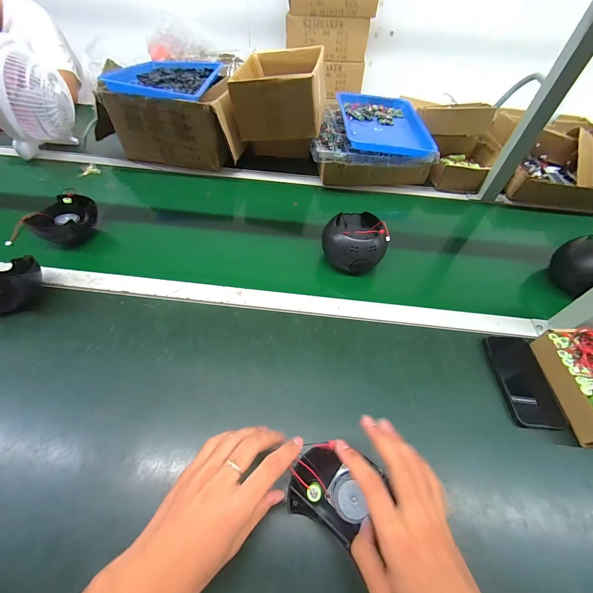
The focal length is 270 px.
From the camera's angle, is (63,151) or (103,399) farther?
(63,151)

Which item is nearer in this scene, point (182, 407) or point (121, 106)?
point (182, 407)

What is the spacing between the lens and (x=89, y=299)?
50.6cm

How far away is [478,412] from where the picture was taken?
1.334 feet

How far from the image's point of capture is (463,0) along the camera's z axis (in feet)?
4.846

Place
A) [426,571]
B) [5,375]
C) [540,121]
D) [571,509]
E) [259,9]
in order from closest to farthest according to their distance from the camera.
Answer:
[426,571]
[571,509]
[5,375]
[540,121]
[259,9]

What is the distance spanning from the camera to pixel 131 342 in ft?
1.506

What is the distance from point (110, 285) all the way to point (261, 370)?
0.349 meters

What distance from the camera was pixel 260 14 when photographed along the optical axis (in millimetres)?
1576

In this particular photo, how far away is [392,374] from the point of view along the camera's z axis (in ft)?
1.464

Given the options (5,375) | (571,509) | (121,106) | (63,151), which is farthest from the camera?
(63,151)

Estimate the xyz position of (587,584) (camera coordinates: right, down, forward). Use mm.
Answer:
(325, 321, 305)

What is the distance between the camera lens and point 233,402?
1.363ft

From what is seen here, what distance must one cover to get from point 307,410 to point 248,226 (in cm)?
69.9

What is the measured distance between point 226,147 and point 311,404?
0.704 metres

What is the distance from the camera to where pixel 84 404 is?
15.86 inches

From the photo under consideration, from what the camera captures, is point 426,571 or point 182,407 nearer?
point 426,571

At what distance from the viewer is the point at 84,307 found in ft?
1.633

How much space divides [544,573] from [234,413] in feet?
1.347

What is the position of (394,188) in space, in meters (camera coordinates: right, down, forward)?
(0.299, -0.330, 0.832)

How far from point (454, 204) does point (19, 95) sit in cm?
125.0

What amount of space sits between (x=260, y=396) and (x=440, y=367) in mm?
300

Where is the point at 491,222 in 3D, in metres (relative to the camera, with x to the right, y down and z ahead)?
(0.610, -0.231, 0.853)
